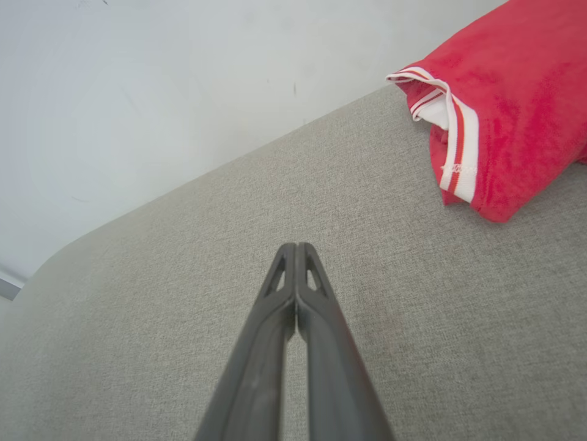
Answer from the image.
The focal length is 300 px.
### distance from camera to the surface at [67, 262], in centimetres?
48.6cm.

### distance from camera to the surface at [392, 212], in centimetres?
19.8cm.

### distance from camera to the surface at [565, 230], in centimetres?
14.0cm.

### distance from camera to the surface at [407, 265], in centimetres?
17.0cm.

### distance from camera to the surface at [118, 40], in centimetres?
46.3cm.

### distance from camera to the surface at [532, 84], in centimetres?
14.0cm.

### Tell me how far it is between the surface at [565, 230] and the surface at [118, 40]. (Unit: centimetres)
Roughly 58.7cm in a straight line.

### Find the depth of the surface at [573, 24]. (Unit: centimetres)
Estimated at 15.2cm.

